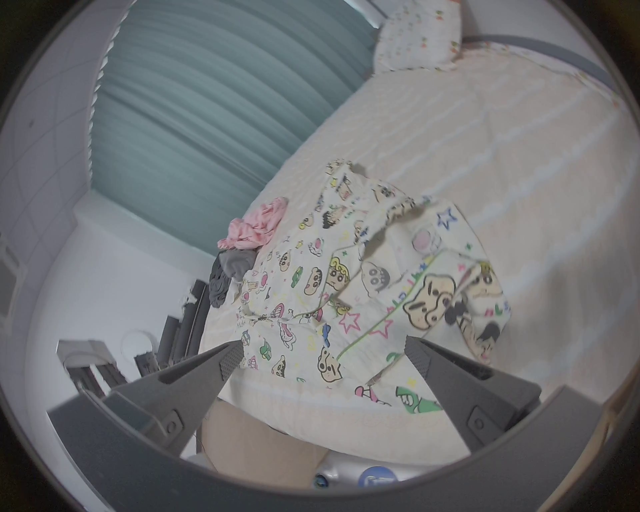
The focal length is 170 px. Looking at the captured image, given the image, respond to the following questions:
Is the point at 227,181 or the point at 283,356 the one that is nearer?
the point at 283,356

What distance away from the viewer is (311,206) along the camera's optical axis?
1.494 feet

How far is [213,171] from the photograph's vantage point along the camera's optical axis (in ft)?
4.883

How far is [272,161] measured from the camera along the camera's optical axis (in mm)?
1488

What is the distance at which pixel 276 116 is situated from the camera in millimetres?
1176

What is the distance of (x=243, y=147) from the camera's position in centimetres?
135.7

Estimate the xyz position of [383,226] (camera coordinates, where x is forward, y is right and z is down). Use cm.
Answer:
(20.2, 7.8, -3.7)

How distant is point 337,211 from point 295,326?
0.728 feet

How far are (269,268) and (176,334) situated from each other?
2.387 metres

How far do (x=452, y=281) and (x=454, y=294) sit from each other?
0.012 m

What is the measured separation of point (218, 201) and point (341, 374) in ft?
6.975

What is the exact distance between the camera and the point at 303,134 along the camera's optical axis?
4.300 ft

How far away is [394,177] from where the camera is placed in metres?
0.263

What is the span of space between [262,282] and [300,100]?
1.457 metres

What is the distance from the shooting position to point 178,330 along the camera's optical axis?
1786mm

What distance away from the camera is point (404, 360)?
0.419 feet

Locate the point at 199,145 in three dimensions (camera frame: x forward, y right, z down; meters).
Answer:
(1.259, -1.151, -1.059)

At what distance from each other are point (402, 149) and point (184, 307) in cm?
289.4

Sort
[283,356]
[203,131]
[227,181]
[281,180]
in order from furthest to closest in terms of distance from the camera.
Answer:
[227,181] > [203,131] > [281,180] > [283,356]

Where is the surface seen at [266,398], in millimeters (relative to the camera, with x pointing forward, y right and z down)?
(261, -100, 268)

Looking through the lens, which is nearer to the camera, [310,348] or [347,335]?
[347,335]

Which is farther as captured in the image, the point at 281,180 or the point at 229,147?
the point at 229,147

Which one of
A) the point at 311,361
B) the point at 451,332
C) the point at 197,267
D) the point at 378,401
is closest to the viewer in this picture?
the point at 451,332
